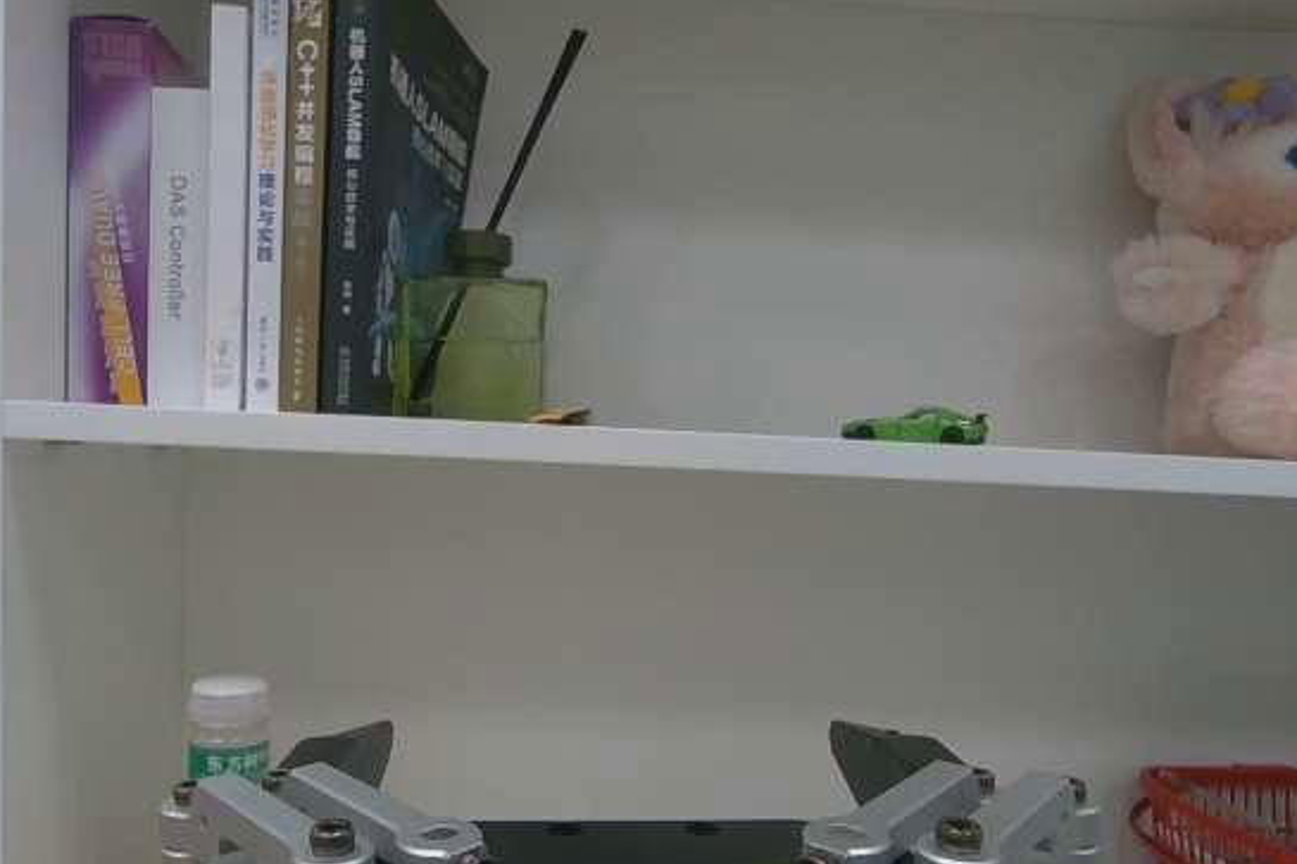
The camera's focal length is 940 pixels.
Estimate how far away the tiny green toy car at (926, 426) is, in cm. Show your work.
True span ≈ 8.4 cm
Opposite edges: (843, 426), (986, 426)
Span in pixels = 986 - 843 = 143 px
Distance = focal length · true span / span in pixels = 940 · 8.4 / 143 = 55.2 cm
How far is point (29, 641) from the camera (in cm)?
47.3
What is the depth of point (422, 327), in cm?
56.1
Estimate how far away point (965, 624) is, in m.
0.71
